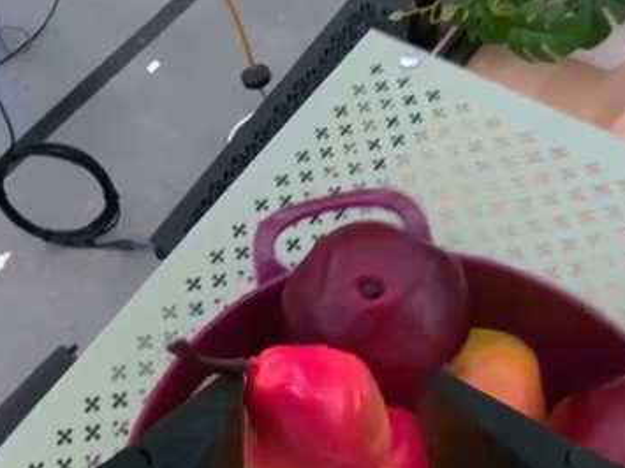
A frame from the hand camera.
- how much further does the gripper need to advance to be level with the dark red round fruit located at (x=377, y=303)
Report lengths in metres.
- 0.016 m.
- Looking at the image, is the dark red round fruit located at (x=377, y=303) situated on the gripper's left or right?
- Right.
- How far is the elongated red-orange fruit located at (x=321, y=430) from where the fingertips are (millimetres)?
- 10 mm.
